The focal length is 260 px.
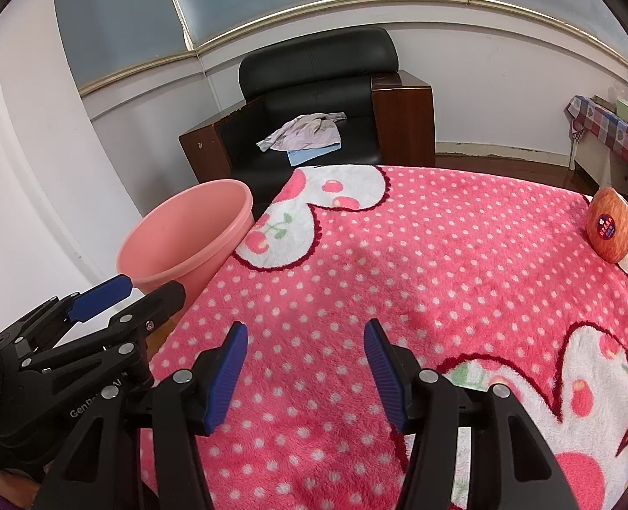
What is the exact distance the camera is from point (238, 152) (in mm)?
939

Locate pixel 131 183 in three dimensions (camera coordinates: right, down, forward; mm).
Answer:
(-856, -343, 983)

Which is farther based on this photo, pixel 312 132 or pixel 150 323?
pixel 312 132

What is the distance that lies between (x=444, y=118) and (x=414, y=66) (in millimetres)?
348

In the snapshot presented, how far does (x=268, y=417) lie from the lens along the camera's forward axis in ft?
0.511

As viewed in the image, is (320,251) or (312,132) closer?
(320,251)

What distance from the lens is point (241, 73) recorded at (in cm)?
110.5

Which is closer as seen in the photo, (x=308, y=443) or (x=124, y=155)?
(x=308, y=443)

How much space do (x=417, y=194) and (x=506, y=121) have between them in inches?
57.93

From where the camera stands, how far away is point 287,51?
1018mm

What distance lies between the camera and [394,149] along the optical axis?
73.7cm

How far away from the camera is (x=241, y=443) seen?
141 mm

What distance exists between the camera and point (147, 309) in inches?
4.46

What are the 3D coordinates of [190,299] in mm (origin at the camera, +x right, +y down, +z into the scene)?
(-147, 53, 284)

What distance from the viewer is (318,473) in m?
0.120

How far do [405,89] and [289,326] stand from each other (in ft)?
2.322

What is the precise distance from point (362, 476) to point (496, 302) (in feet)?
0.546
